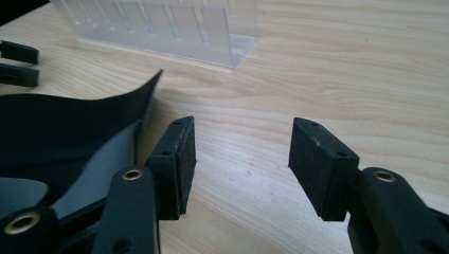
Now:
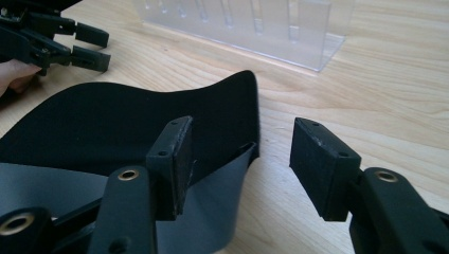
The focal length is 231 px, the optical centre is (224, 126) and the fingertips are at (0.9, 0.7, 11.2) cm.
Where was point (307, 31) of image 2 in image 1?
[214, 33]
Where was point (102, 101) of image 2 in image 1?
[26, 112]
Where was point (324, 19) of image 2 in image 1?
[223, 22]
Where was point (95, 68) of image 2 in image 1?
[23, 83]
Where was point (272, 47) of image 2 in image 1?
[192, 50]
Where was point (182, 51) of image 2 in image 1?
[114, 61]
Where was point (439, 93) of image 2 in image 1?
[324, 76]
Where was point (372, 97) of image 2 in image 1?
[274, 84]
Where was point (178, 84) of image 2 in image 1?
[108, 91]
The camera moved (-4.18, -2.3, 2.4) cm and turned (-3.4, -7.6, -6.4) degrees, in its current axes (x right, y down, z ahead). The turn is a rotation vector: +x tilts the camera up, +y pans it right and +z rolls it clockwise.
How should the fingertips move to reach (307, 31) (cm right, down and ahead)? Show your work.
Match in image 1: (214, 33)
Lens distortion: small
Corrected for the turn = (214, 33) rotated by (3.4, 7.6, 6.4) degrees = (256, 17)
Parallax in x = 256 − 307 = -51 px
Pixels from centre = 256 − 224 = 32 px
Depth = (focal length × move right − pixels from centre × move ahead) / parallax = (231 × (-4.18) − 32 × 2.4) / (-51) = (-965.58 − 76.8) / (-51) = -1042.38 / (-51) = 20.4 cm
Right of the camera = (x − centre x) × depth / focal length = (307 − 224) × 20.4 / 231 = 7.3 cm
Down from the camera = (y − centre y) × depth / focal length = (31 − 126) × 20.4 / 231 = -8.4 cm
Offset = (right, down, depth) − fingertips = (7.3, -8.4, 20.4) − (0.9, 0.7, 11.2) = (6.4, -9.1, 9.2) cm
Between the fingers? no
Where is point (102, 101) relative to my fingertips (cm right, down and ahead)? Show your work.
Match in image 1: (26, 112)
Lens distortion: small
Corrected for the turn = (26, 112) rotated by (3.4, 7.6, 6.4) degrees = (76, 82)
Parallax in x = 76 − 102 = -26 px
Pixels from centre = 76 − 224 = -148 px
Depth = (focal length × move right − pixels from centre × move ahead) / parallax = (231 × (-4.18) − (-148) × 2.4) / (-26) = (-965.58 − (-355.2)) / (-26) = -610.38 / (-26) = 23.5 cm
Right of the camera = (x − centre x) × depth / focal length = (102 − 224) × 23.5 / 231 = -12.4 cm
Down from the camera = (y − centre y) × depth / focal length = (101 − 126) × 23.5 / 231 = -2.5 cm
Offset = (right, down, depth) − fingertips = (-12.4, -2.5, 23.5) − (0.9, 0.7, 11.2) = (-13.3, -3.2, 12.3) cm
Between the fingers? no
